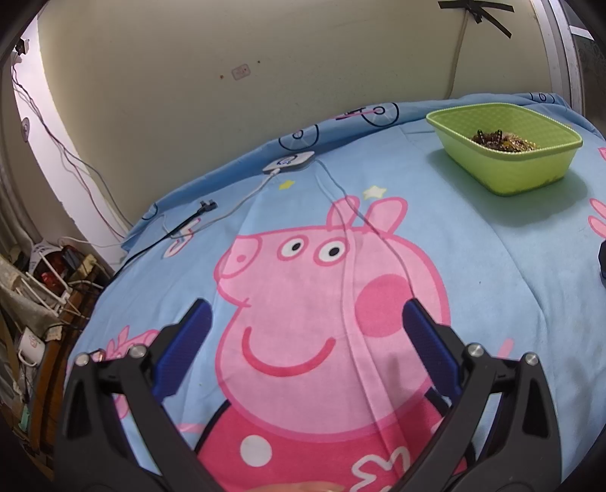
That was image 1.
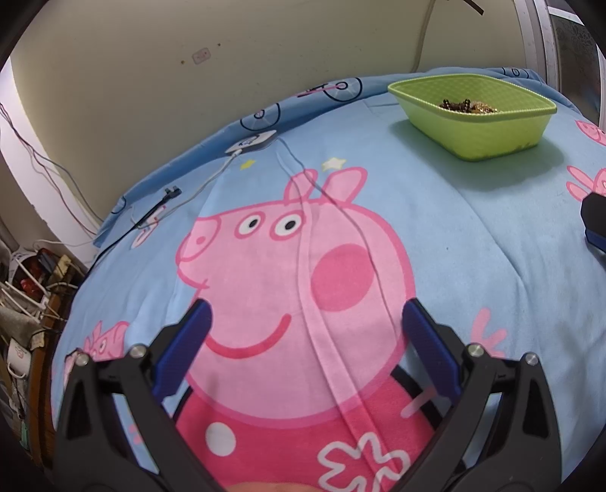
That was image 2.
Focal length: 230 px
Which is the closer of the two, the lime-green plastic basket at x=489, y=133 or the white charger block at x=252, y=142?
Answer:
lime-green plastic basket
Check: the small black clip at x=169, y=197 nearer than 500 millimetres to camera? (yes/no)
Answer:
Yes.
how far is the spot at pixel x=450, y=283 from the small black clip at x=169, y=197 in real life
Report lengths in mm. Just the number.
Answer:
446
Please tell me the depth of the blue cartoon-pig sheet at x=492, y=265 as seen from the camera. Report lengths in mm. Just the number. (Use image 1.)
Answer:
128
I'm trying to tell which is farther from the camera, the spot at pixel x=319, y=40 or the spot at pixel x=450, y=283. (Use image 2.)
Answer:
spot at pixel x=319, y=40
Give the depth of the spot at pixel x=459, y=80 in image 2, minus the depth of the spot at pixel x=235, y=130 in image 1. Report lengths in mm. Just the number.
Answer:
-197
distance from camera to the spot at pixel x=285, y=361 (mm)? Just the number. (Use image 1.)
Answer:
144
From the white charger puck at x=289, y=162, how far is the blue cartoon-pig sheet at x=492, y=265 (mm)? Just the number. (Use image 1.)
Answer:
351
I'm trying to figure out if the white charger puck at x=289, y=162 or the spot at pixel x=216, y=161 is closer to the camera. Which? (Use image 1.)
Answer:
white charger puck at x=289, y=162
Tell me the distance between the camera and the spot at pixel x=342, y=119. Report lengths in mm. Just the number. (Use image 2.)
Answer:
325
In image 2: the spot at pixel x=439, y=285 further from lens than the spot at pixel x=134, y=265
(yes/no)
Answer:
No.
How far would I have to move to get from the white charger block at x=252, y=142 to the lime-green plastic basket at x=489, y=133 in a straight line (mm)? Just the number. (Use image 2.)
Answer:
346
